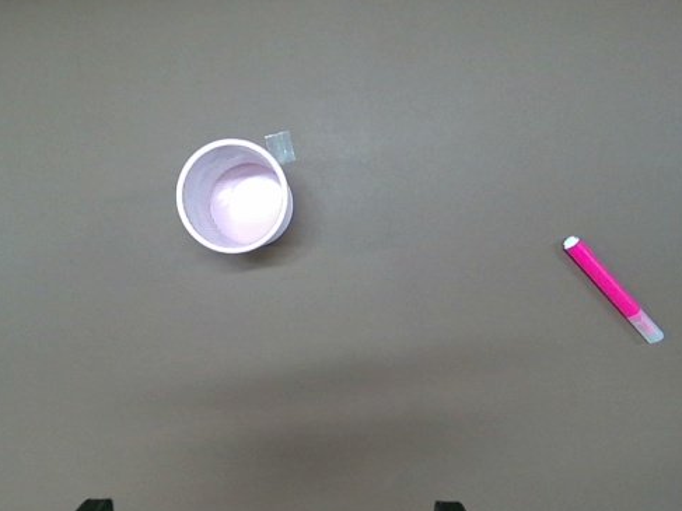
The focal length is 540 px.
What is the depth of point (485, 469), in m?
0.545
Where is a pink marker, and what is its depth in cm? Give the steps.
Pixel: (574, 245)
Edges: (567, 238), (659, 341)
Size in pixels = sqrt((659 - 567)^2 + (341 - 238)^2) = 138 px
True size ≈ 13.7 cm
Distance = focal length * true size / size in pixels = 540 * 13.7 / 138 = 53.6 cm
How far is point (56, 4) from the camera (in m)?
0.513
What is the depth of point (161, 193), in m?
0.528
